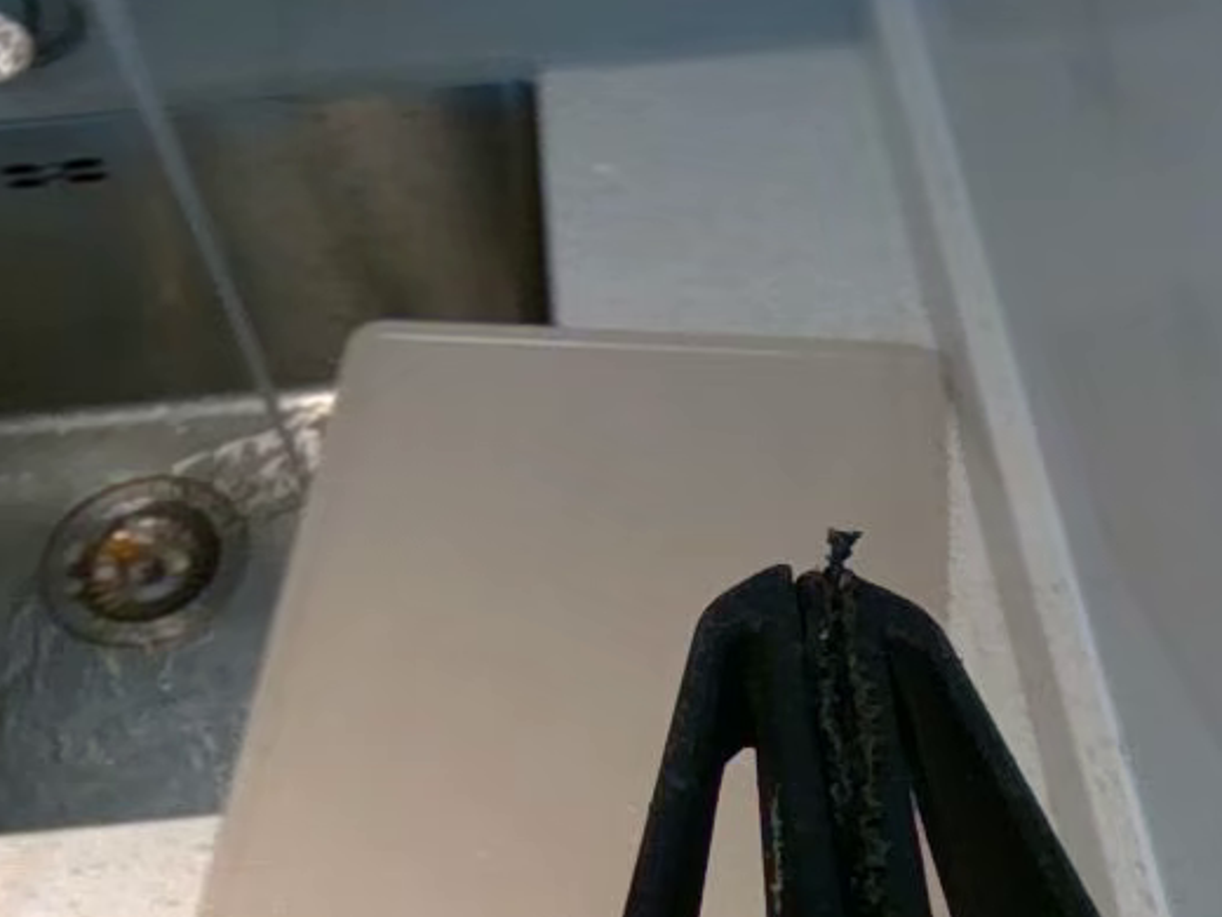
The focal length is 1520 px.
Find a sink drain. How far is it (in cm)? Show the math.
Location: (149, 544)
Edges: (43, 561), (240, 561)
Apparent span = 240 - 43 = 197 px
Real span ≈ 11.6 cm
Distance from the camera = focal length * real span / apparent span = 1520 * 11.6 / 197 = 89.5 cm
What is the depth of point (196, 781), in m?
0.79
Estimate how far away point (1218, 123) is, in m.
0.35
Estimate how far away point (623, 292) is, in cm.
65.1
